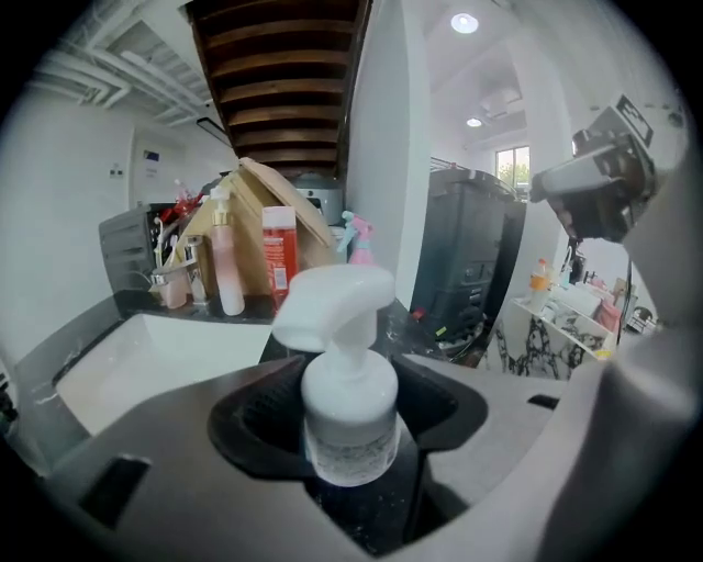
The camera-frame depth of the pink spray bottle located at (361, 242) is 32.8 centimeters.
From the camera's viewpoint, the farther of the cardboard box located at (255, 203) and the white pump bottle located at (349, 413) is the cardboard box.
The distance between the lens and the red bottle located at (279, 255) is 26.9 centimeters.
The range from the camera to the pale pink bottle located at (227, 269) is 29.3 centimeters.
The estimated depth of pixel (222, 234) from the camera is 27.2 centimeters.
